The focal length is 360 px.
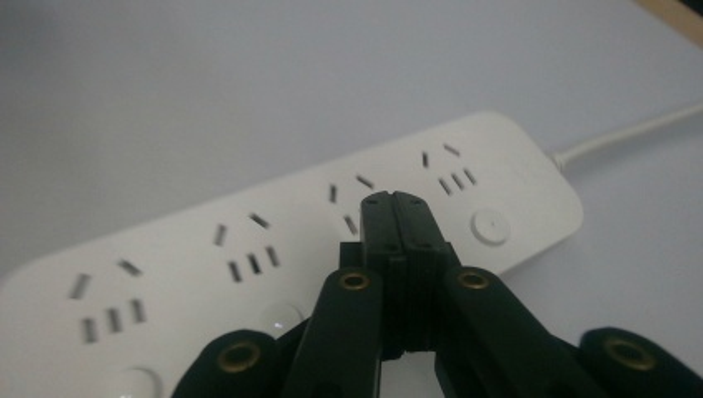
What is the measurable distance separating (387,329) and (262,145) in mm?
130

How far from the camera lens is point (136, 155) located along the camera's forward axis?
0.557 ft

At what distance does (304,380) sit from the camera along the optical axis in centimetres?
4.8

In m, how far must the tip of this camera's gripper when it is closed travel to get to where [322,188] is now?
0.033

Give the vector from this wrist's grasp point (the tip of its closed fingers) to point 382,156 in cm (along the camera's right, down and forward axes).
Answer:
(0.4, -2.4, 3.5)

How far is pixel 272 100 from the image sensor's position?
0.649 feet

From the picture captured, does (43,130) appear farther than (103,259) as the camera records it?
Yes

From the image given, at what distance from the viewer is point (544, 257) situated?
0.555 feet

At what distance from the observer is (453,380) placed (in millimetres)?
64

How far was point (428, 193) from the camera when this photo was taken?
0.141 meters

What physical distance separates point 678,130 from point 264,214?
261 millimetres

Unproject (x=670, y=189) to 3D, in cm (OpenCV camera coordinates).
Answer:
(17.9, -0.5, 20.0)

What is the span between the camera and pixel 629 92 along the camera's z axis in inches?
9.38

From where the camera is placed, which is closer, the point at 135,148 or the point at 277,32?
the point at 135,148

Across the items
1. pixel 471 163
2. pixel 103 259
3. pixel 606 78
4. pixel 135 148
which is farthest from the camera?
pixel 606 78

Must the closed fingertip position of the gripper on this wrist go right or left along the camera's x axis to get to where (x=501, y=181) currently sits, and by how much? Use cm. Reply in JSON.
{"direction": "right", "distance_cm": 5.3}

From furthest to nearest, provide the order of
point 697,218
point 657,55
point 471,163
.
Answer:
point 657,55 > point 697,218 > point 471,163

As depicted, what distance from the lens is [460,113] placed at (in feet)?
0.688

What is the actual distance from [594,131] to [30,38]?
1.074 feet

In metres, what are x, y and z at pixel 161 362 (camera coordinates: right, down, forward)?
(-0.053, 0.046, 0.101)

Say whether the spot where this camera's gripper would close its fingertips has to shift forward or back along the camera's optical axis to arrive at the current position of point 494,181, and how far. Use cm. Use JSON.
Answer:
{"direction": "forward", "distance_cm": 3.5}

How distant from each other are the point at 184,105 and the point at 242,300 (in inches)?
4.85

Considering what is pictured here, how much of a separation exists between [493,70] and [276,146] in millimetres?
151

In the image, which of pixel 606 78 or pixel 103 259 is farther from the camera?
pixel 606 78

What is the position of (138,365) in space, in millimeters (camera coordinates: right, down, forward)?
(-59, 47, 100)

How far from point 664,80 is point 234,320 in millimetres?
312

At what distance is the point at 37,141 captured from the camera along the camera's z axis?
167 mm
